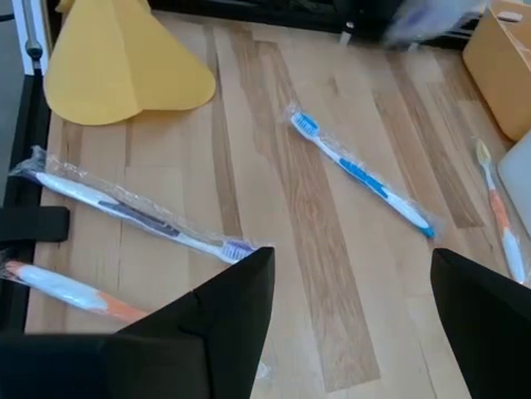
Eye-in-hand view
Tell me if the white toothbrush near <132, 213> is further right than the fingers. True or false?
False.
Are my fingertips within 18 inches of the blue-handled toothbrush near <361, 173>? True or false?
True.
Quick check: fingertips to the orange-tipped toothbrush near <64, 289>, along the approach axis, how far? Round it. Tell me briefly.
The orange-tipped toothbrush near <64, 289>: 4 inches.
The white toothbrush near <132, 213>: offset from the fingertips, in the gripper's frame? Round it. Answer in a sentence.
The hand-frame displacement from the fingertips to the white toothbrush near <132, 213> is 6 inches to the left, 2 inches down and 6 inches forward.
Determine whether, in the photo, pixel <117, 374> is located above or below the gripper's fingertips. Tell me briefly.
In the photo, pixel <117, 374> is below the gripper's fingertips.
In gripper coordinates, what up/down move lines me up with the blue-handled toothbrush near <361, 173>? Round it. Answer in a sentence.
For the arm to point straight at the blue-handled toothbrush near <361, 173>, its up/down shift in the gripper frame is 2 inches down.
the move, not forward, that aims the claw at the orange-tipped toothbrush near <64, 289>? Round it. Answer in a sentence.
Adjust 7 inches to the left and 3 inches down.
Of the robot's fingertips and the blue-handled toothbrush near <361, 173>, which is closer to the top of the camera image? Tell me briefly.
The blue-handled toothbrush near <361, 173> is nearer the top of the camera image than the robot's fingertips.
